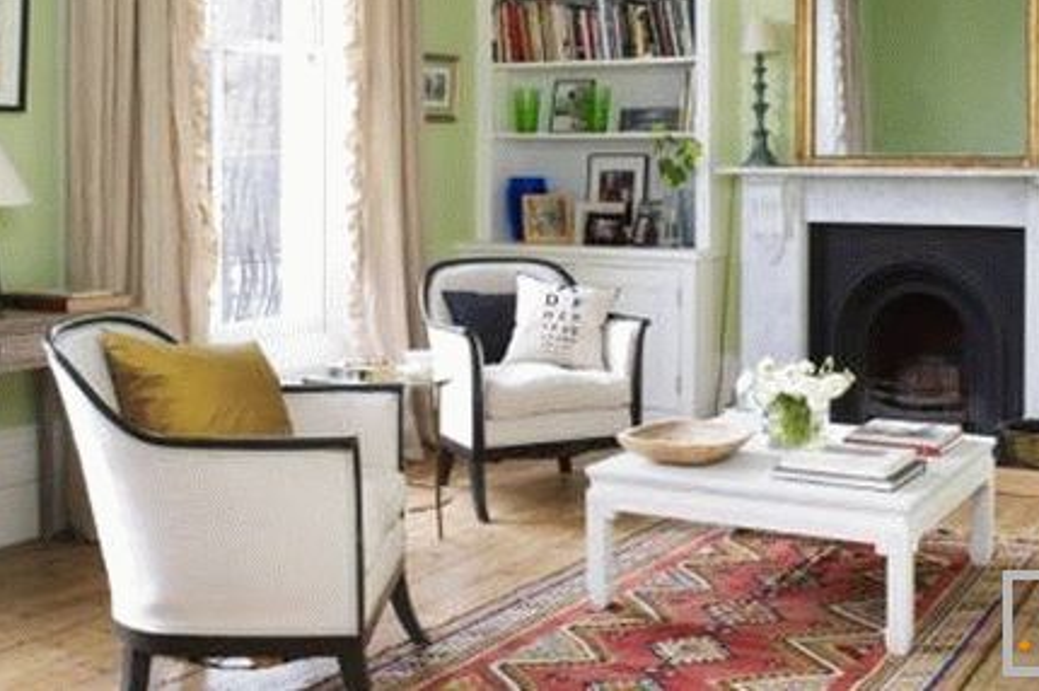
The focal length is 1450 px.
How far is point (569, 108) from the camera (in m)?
6.72
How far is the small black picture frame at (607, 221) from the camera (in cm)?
661.3
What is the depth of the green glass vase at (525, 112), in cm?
675.0
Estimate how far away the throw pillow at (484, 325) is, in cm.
547.3
